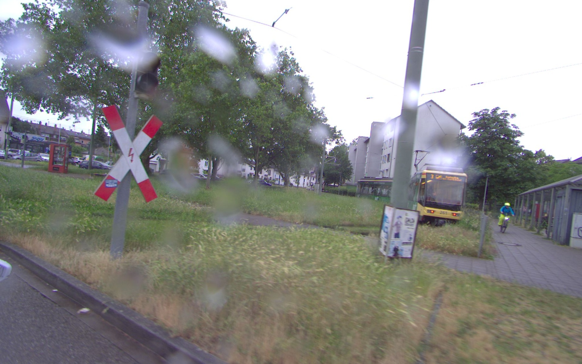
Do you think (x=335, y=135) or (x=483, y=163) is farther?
(x=335, y=135)

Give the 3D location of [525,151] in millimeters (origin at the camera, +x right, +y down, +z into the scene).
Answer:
(24707, -3905, 31698)

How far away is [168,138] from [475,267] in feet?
23.0

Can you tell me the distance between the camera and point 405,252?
5580mm

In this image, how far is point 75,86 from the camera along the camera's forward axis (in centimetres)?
2203

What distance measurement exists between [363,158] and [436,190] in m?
56.4

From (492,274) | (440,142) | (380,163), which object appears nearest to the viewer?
(492,274)

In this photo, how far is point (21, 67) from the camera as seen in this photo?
2238 cm

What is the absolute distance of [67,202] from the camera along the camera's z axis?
829 cm

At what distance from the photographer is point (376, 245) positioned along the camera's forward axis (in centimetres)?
572

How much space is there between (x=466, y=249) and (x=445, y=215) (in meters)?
7.05

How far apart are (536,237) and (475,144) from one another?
23.4 meters

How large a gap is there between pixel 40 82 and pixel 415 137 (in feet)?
97.5

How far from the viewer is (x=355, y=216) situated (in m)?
14.7

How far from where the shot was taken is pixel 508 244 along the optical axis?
11.8 meters

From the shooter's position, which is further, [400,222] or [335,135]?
[335,135]

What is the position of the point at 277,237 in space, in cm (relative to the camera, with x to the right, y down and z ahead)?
(-35, 108, 702)

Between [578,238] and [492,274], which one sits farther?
[578,238]

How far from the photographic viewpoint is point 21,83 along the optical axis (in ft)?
68.3

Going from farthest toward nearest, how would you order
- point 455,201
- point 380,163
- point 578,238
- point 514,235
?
point 380,163, point 455,201, point 514,235, point 578,238

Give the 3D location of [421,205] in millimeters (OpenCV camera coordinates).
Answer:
(6883, 800, 15891)

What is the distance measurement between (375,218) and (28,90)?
27.7 meters

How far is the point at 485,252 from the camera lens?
857cm
